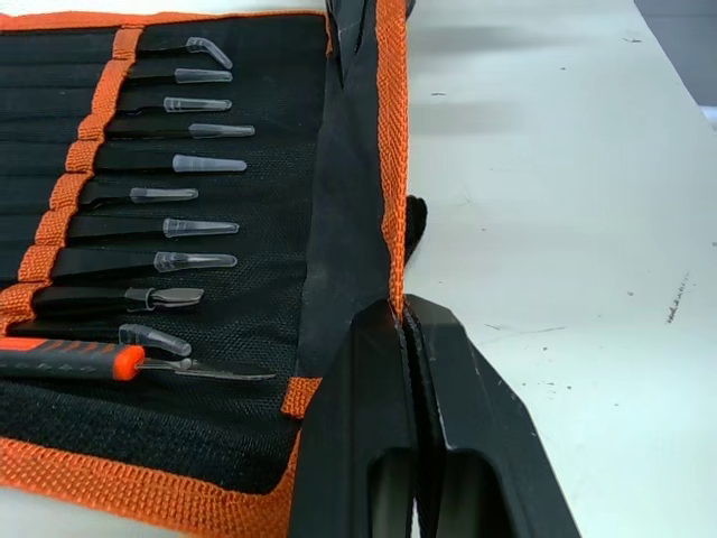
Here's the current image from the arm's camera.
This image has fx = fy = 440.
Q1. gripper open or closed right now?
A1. closed, or nearly so

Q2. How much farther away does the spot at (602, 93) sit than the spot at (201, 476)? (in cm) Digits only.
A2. 9.5

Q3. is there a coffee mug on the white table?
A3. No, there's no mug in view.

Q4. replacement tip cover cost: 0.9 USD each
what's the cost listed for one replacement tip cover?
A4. It's listed at 0.9 USD each.

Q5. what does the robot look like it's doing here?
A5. folding or rolling up a tool pouch

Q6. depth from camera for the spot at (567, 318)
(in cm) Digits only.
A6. 13.5

